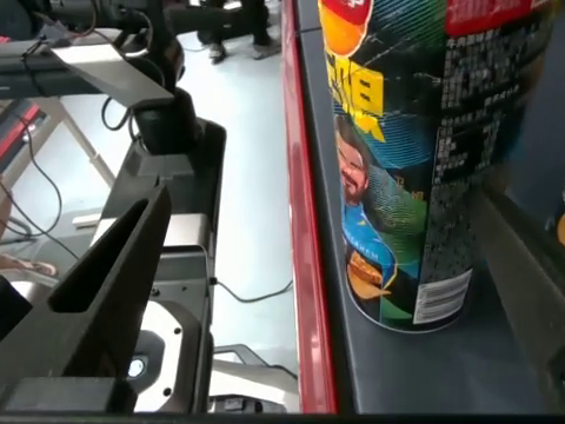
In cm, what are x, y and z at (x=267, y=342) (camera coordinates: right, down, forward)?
(-4.5, 40.2, 119.2)

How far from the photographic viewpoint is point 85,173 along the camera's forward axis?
196.4 cm

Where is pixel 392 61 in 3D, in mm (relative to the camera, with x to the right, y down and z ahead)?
(27, -37, 95)

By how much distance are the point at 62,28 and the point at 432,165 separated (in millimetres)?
491

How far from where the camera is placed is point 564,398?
77 mm

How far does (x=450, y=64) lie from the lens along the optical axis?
0.298ft

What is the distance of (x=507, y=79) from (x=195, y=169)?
483 mm

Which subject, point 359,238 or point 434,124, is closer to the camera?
point 434,124

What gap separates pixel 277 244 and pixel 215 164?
0.908 metres

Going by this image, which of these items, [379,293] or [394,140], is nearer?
[394,140]

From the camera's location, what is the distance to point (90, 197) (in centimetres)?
182.1

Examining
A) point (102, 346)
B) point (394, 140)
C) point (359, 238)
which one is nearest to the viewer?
point (102, 346)

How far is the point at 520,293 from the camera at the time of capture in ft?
0.308

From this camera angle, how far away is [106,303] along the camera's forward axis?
0.269 ft

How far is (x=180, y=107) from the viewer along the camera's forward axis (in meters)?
0.524

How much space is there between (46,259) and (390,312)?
5.795 ft

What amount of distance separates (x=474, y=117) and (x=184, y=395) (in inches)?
14.08

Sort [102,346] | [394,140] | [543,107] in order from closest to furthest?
[102,346] < [394,140] < [543,107]

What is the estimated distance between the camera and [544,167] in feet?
0.804

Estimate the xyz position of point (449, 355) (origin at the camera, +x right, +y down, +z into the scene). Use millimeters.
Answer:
(79, 68, 181)

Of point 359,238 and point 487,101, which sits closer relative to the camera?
point 487,101

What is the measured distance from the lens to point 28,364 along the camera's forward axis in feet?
0.221

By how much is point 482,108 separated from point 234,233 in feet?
4.793
